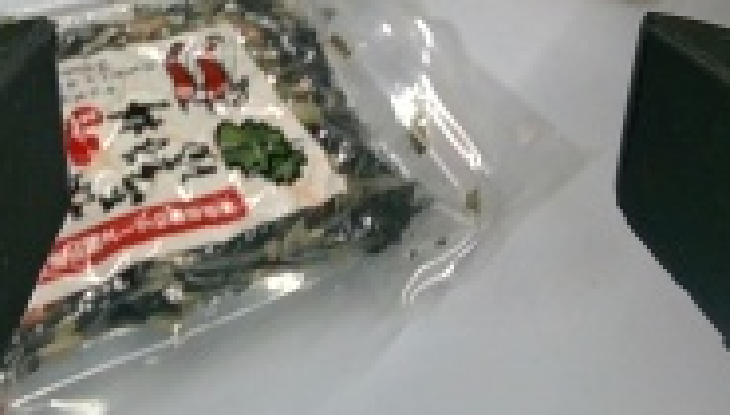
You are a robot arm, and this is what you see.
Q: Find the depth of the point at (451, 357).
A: roughly 279 mm
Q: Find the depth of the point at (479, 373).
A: roughly 277 mm
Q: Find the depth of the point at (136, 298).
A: roughly 252 mm
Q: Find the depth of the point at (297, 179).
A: roughly 289 mm
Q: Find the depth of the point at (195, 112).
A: roughly 302 mm
